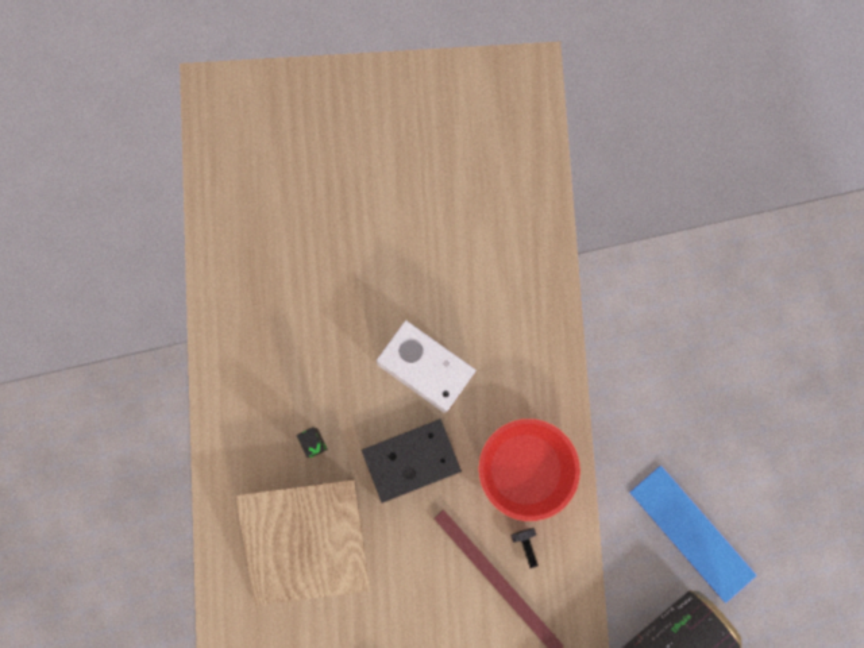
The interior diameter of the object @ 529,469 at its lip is 6.9 centimetres.
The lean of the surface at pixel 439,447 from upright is 90°.
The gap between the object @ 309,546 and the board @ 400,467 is 1.2 centimetres.
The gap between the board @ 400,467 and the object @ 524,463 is 1.5 centimetres.
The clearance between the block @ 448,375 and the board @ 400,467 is 0.6 centimetres.
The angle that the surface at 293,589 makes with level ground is 21°.
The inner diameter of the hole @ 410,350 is 1.9 centimetres.
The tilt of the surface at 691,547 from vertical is 89°.
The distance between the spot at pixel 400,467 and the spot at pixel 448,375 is 8.1 centimetres.
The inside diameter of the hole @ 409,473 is 1.0 centimetres.
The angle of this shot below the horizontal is 82°.
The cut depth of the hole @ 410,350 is 1.3 centimetres.
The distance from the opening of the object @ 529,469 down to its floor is 2.1 centimetres.
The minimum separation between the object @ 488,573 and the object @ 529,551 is 1.9 centimetres.
